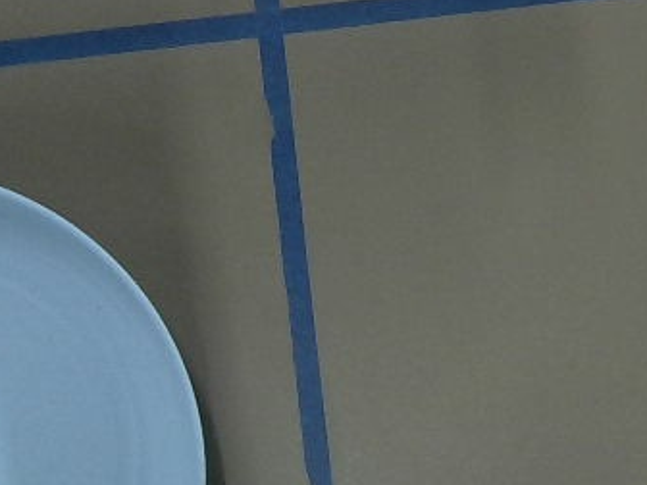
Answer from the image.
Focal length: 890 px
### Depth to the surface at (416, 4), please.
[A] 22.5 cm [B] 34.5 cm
B

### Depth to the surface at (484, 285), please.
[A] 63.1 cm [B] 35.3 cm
B

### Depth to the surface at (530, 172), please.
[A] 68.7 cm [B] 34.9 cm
B

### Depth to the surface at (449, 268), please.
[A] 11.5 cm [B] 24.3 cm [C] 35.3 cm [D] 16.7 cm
C

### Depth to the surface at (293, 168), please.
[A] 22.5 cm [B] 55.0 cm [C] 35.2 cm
C

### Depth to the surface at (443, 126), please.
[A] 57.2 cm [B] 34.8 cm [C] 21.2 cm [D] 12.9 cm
B

